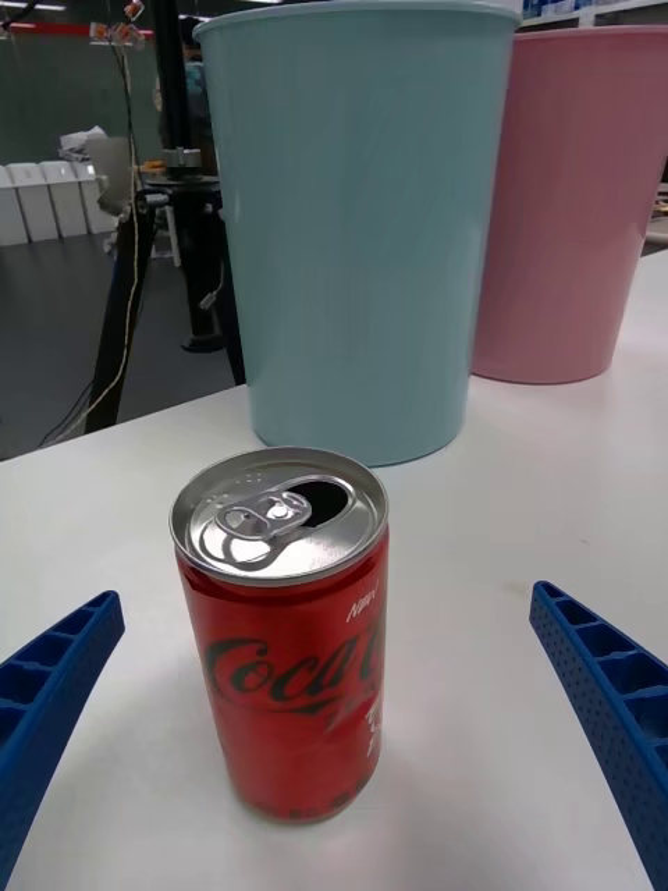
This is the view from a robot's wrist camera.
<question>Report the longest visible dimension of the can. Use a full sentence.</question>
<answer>Lengthwise, the can comes in at around 109 mm.</answer>
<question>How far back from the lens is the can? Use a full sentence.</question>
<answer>Seen from the camera, the can lies at a depth of 118 mm.</answer>
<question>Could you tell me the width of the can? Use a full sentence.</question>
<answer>Edge to edge, the can spans 48 mm.</answer>
